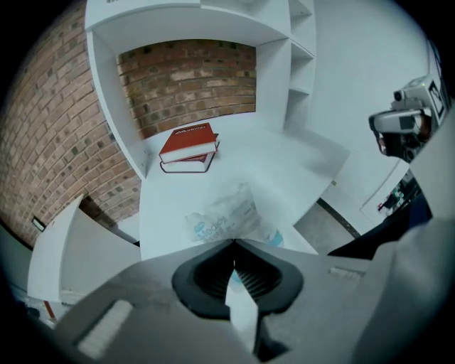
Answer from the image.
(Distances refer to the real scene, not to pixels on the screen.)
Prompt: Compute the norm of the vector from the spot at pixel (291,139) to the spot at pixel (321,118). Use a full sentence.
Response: distance from the spot at pixel (291,139) to the spot at pixel (321,118) is roughly 33.7 centimetres

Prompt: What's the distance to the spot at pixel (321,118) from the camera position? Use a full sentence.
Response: The z-distance from the camera to the spot at pixel (321,118) is 49.5 centimetres.

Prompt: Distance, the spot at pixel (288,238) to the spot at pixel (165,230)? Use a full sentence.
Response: The segment joining the spot at pixel (288,238) and the spot at pixel (165,230) has a length of 25.0 centimetres.

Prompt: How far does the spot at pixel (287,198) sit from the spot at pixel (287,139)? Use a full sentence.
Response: The distance from the spot at pixel (287,139) to the spot at pixel (287,198) is 38.6 centimetres.

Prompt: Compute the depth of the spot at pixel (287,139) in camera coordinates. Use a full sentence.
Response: The spot at pixel (287,139) has a depth from the camera of 48.2 centimetres.

